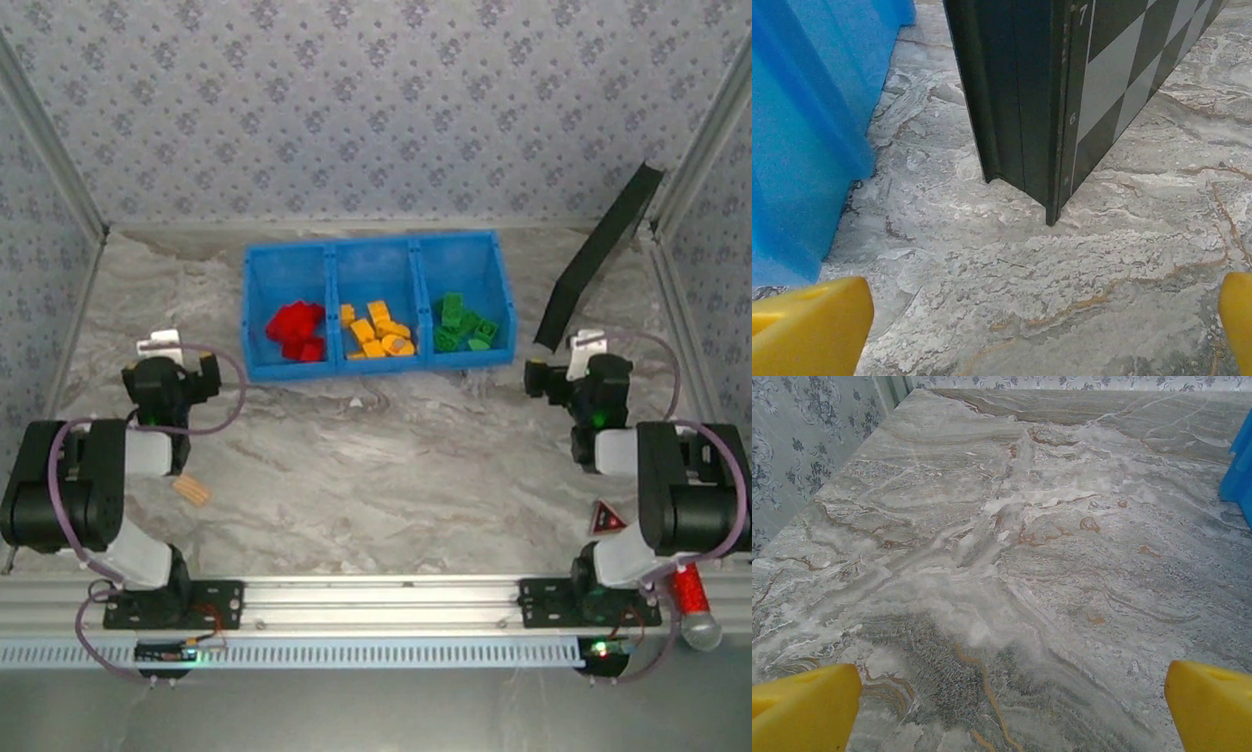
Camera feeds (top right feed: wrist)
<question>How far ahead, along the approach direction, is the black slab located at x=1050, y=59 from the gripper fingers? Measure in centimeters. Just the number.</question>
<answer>2.8</answer>
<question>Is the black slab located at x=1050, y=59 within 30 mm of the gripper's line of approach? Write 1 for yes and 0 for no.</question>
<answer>0</answer>
